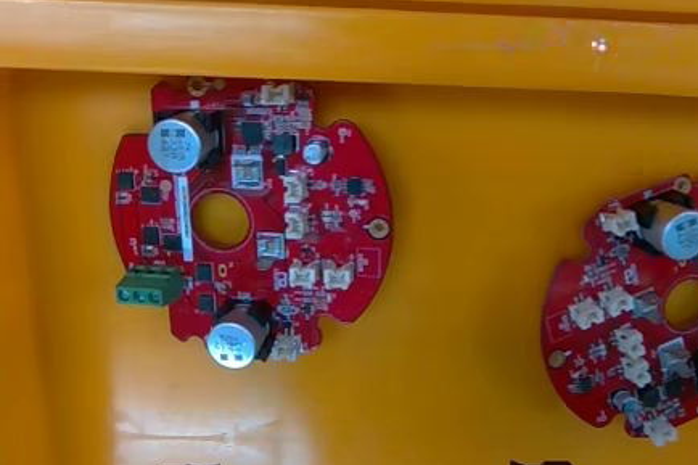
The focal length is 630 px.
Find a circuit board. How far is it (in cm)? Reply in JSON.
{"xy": [320, 221], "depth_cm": 19.6}
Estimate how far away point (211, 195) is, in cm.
19.8
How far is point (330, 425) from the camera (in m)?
0.229
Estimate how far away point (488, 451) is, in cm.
23.5
